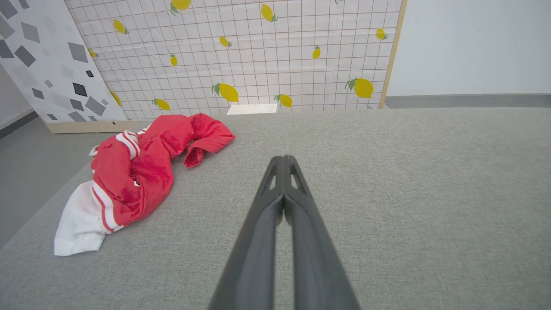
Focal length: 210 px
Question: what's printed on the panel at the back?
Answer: it has yellow lemons with green leaves over a dark grid on white.

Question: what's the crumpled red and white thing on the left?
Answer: a piece of clothing

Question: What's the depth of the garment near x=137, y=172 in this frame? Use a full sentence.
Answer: The distance from the camera to the garment near x=137, y=172 comes out to 288 mm.

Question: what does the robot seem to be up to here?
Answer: it looks like it's about to pick up or fold a crumpled piece of clothing.

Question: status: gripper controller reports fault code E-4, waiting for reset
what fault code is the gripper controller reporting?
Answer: the gripper controller is reporting fault code E-4.

